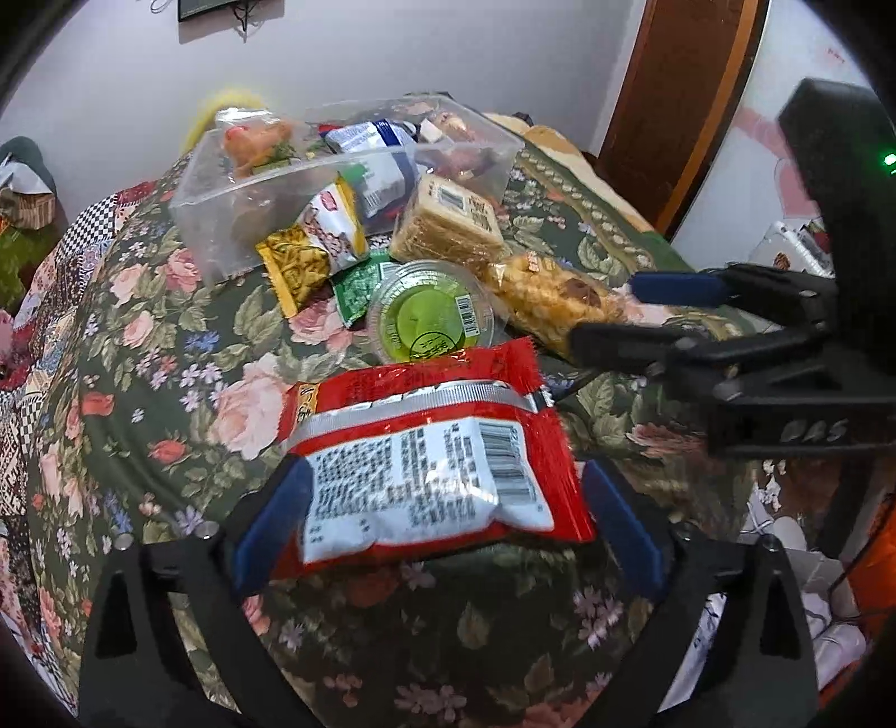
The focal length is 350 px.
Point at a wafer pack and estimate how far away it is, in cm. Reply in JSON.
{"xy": [448, 219], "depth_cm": 17.0}
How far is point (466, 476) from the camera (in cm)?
9.7
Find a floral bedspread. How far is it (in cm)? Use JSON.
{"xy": [168, 359], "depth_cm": 16.6}
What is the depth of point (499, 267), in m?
0.18
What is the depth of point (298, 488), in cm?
9.3
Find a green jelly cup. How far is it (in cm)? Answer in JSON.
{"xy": [432, 317], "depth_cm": 15.4}
